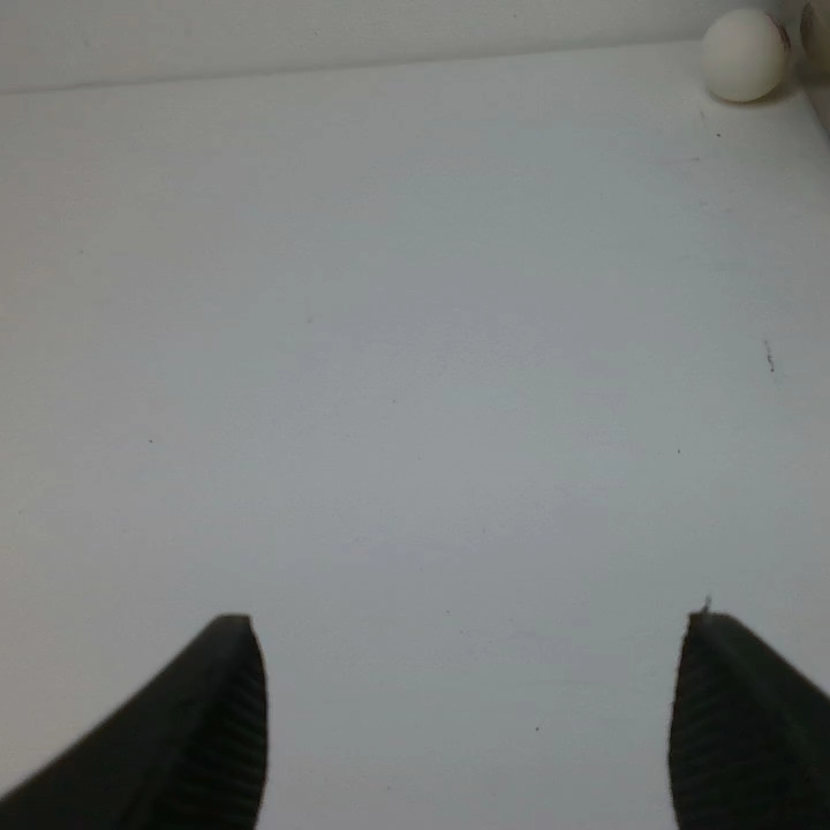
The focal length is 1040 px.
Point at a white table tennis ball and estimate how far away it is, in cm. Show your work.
Position in the image: (747, 44)
Edge pixels: (702, 55), (789, 55)
Size in the image = 789 - 702 = 87 px
Actual size ≈ 3.7 cm
Depth = focal length * actual size / size in the image = 1040 * 3.7 / 87 = 44.2 cm
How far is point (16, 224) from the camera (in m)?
0.446
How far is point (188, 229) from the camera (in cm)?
43.3
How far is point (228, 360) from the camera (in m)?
0.364
